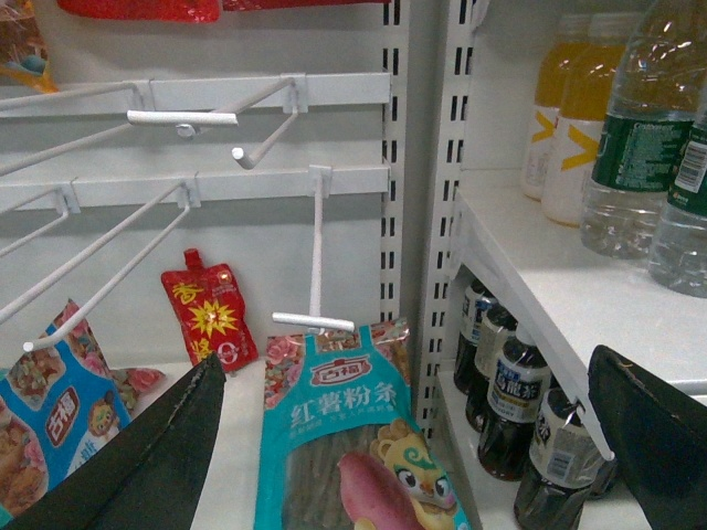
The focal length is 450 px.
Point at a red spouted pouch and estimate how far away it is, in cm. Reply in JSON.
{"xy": [207, 300], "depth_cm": 56.5}
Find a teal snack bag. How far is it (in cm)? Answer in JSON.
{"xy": [347, 460], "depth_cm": 42.2}
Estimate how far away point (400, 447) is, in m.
0.441
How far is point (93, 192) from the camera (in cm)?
46.4
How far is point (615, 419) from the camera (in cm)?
9.1
